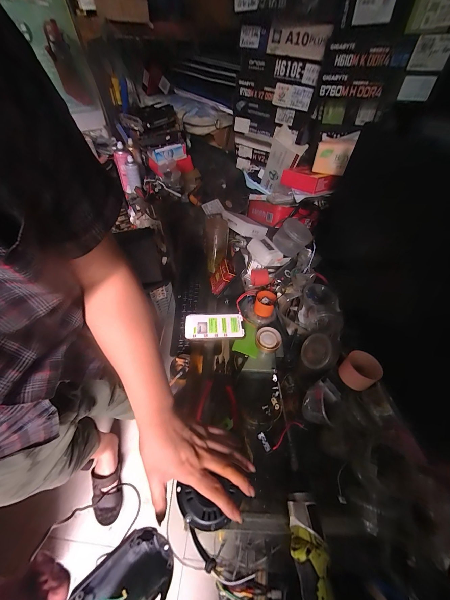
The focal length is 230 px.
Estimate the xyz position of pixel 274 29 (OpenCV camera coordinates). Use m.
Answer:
(0.134, -0.736, 0.620)

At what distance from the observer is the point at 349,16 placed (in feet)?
1.352

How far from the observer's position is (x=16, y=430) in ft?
1.152

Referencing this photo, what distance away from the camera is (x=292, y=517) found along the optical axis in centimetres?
36.6

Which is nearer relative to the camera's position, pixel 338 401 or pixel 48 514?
pixel 338 401

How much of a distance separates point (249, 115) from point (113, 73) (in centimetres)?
60.9

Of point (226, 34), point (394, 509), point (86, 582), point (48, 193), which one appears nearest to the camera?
point (48, 193)

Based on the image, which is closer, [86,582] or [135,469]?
[86,582]

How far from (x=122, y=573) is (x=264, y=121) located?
109.4 cm

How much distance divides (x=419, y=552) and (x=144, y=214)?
1.258 metres

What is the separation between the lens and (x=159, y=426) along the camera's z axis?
0.334m

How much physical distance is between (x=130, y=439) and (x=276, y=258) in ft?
3.634

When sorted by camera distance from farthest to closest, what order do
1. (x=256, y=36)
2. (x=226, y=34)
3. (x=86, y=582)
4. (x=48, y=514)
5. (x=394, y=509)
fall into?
(x=48, y=514) → (x=226, y=34) → (x=256, y=36) → (x=394, y=509) → (x=86, y=582)

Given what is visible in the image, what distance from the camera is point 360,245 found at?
671mm

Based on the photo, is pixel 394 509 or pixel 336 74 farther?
pixel 336 74

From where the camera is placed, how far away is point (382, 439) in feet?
1.347

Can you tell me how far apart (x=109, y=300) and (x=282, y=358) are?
0.490 m

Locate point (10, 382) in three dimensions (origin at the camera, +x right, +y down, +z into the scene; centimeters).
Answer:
(-23.6, 9.1, 25.1)

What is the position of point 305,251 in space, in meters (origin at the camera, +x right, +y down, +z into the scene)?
(0.237, -0.142, 0.670)

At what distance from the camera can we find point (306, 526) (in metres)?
0.355

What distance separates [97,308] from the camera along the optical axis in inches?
13.31

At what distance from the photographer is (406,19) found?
0.357 m

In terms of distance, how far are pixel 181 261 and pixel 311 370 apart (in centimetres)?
87.7
